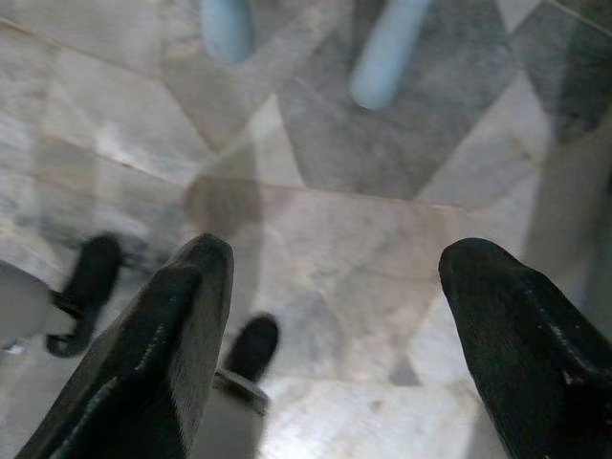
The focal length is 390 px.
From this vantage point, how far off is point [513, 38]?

About 0.732 m

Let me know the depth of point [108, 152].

About 0.662 m

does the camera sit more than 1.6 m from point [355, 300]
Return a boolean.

False

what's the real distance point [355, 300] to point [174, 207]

About 0.344 m

